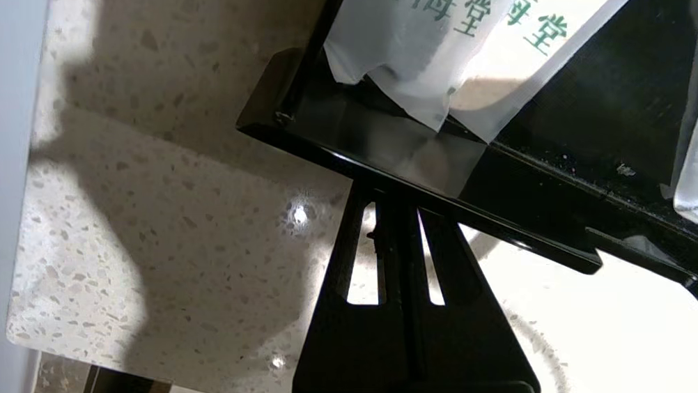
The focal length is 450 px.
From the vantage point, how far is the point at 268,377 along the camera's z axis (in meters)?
0.20

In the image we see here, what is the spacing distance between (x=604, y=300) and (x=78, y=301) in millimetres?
211

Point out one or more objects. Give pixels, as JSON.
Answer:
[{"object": "open drawer", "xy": [464, 188]}]

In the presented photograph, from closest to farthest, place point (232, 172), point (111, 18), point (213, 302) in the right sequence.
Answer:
point (111, 18)
point (232, 172)
point (213, 302)

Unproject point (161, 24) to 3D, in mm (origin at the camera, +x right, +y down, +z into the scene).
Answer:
(-51, -47, 122)

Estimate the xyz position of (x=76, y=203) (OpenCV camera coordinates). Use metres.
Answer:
(-0.092, 0.002, 0.153)

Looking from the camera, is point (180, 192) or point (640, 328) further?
point (640, 328)

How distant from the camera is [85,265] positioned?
0.17 meters

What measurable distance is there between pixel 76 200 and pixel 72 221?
10 millimetres

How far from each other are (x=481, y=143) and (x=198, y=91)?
0.274 ft

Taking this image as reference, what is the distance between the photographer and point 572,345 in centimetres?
20.1

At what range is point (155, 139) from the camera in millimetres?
141

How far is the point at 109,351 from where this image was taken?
0.636ft

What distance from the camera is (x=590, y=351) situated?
0.667 feet

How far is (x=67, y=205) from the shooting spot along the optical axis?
153 mm

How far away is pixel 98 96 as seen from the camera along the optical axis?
0.13 m

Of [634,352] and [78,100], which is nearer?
[78,100]
